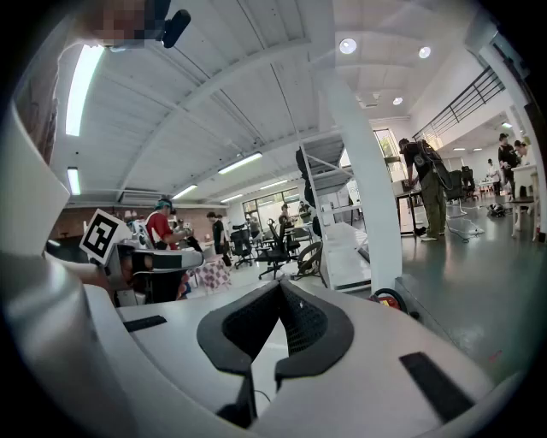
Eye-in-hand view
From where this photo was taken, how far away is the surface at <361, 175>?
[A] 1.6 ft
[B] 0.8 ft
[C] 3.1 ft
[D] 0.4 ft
C
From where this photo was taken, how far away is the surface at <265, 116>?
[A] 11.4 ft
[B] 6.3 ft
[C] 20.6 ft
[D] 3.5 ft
B
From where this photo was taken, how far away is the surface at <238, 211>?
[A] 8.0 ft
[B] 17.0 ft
B
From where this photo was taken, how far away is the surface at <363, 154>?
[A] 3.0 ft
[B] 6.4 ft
A
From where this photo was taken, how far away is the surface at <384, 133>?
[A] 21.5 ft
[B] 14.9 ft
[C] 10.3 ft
B
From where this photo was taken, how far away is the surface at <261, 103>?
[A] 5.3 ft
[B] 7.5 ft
A
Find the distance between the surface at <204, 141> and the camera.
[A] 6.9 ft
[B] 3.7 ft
A
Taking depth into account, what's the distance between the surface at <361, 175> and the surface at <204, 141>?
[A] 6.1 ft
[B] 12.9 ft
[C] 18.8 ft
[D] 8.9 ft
D
